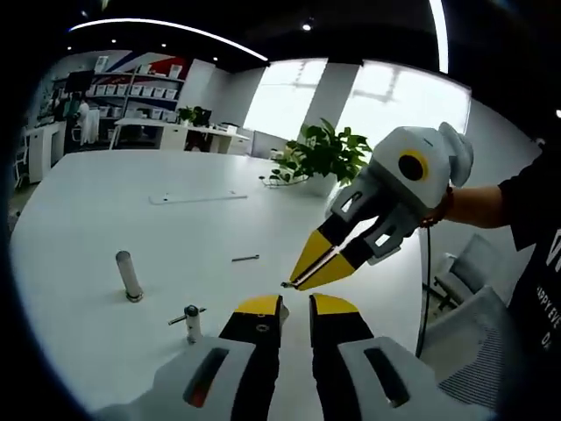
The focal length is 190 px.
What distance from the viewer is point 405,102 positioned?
1912 millimetres

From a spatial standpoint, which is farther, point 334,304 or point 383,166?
point 383,166

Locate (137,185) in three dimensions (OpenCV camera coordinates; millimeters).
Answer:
(-421, -76, 372)

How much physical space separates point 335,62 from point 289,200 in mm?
3237

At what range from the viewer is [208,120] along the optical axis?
3158 millimetres

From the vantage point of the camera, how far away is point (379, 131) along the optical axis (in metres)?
2.20

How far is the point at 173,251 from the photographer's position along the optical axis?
0.25 meters

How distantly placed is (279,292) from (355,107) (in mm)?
2905

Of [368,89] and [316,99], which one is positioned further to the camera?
[316,99]

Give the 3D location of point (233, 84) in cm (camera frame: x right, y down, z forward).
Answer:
(-169.2, -375.2, 427.8)

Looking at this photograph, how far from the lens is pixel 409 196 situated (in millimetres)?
140

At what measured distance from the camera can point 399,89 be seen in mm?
1926

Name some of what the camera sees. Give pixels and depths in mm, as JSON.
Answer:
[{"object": "loose cotter pin", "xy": [246, 258], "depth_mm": 310}, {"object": "potted plant", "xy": [320, 153], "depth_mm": 762}, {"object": "white power strip", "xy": [197, 197], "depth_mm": 445}]

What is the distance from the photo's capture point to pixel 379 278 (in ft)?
1.27

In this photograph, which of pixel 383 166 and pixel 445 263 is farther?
pixel 445 263

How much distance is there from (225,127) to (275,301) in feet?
13.29

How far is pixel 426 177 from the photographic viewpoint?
112 millimetres

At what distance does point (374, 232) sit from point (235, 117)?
5015mm
